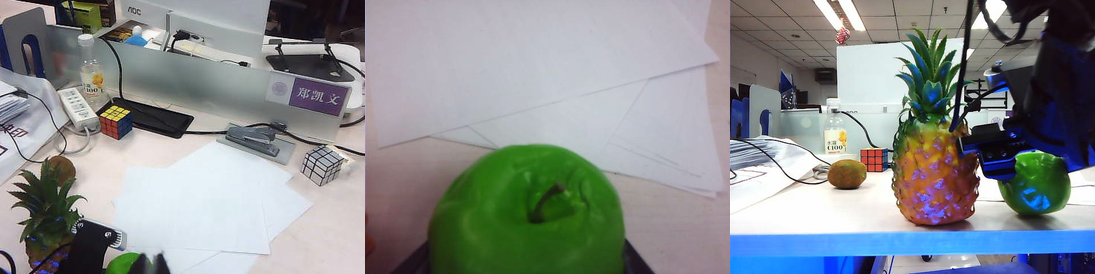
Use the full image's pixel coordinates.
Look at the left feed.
Tell me the distance from the camera to the power strip at pixel (79,108). A rough figure will do.
Answer: 0.91 meters
Which is the more faraway one, the pineapple at pixel (48,209) or the silver cube at pixel (322,165)?
Answer: The silver cube
Which is more close to camera, the point at (59,6) or the stapler at pixel (254,141)?
Answer: The stapler at pixel (254,141)
